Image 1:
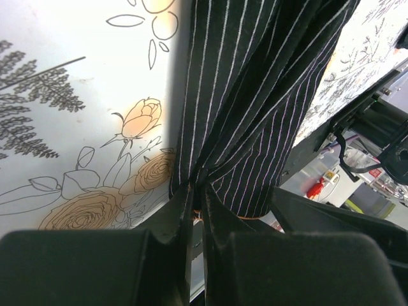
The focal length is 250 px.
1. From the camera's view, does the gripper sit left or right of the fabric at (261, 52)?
Left
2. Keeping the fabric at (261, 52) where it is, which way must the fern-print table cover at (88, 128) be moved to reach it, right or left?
Right
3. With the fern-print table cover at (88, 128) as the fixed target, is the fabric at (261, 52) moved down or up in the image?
Down
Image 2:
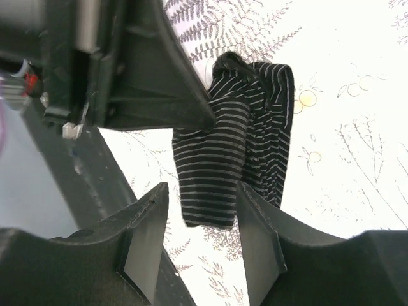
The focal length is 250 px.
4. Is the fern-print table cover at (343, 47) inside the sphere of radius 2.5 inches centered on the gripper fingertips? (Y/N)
N
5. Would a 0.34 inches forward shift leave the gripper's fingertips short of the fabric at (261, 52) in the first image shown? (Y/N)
Y
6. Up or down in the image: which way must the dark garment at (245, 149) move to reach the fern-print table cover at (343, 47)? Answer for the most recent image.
Up
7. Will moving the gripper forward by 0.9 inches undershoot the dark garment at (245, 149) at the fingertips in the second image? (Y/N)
Y
